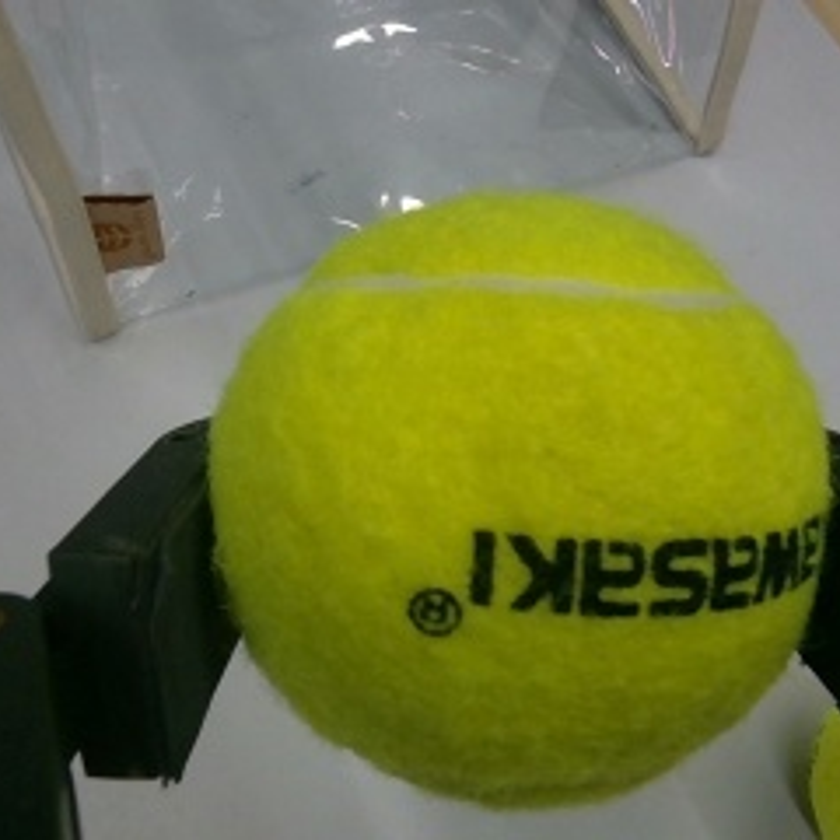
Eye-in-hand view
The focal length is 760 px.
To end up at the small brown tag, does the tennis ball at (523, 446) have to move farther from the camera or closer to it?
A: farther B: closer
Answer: A: farther
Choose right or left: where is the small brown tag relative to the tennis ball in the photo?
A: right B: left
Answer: B: left
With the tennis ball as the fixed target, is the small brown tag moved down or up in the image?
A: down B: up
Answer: A: down
